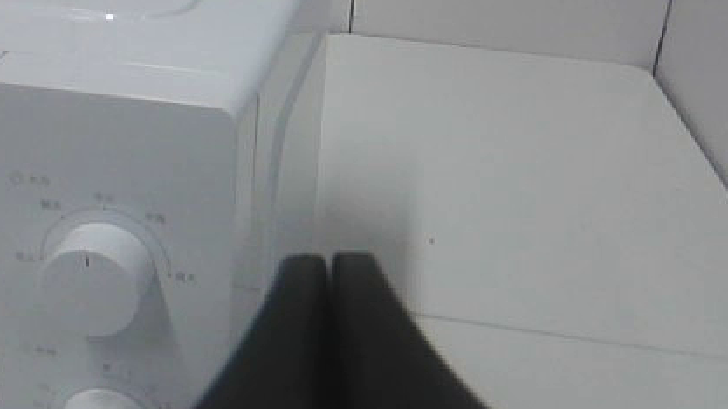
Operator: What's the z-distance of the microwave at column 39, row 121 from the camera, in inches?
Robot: Roughly 11.9 inches.
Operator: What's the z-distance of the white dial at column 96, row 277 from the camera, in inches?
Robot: Roughly 12.0 inches.
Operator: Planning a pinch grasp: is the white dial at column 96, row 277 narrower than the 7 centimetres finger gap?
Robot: yep
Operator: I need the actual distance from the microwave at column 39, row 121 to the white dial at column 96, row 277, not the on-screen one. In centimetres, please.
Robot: Straight line: 5.8 centimetres.
